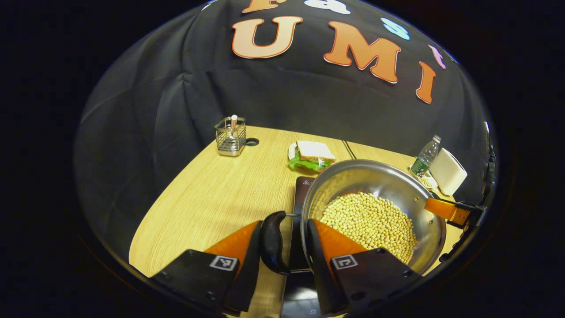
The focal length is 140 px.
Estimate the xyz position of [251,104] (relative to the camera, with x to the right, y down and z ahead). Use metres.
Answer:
(-0.146, -0.297, 0.595)

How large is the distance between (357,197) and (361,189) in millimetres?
18

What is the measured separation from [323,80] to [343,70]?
10.3 cm

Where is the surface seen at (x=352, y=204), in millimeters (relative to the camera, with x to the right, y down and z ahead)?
(110, 80, 195)

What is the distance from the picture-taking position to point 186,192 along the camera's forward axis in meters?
0.268

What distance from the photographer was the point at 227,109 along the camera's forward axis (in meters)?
0.635

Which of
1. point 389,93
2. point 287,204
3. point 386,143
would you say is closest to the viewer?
point 287,204

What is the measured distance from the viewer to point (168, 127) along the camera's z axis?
0.473m

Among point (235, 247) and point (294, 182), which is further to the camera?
point (294, 182)

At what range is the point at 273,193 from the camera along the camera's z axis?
0.302 meters

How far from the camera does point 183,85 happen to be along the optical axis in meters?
0.477

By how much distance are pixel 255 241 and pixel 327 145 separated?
1.507 ft

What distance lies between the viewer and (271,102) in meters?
0.575

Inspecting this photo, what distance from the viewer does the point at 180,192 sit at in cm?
26.4

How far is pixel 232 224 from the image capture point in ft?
0.740

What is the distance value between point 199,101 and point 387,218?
859 millimetres

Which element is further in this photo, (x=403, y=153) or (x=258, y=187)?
(x=403, y=153)

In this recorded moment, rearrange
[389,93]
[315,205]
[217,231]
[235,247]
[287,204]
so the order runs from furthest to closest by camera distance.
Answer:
[389,93]
[287,204]
[217,231]
[315,205]
[235,247]

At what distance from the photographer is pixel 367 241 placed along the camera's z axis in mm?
137

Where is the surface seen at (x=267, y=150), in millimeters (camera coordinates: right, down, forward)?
(-49, -34, 439)

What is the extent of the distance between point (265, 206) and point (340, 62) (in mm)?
625

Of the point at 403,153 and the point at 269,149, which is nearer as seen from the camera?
the point at 269,149
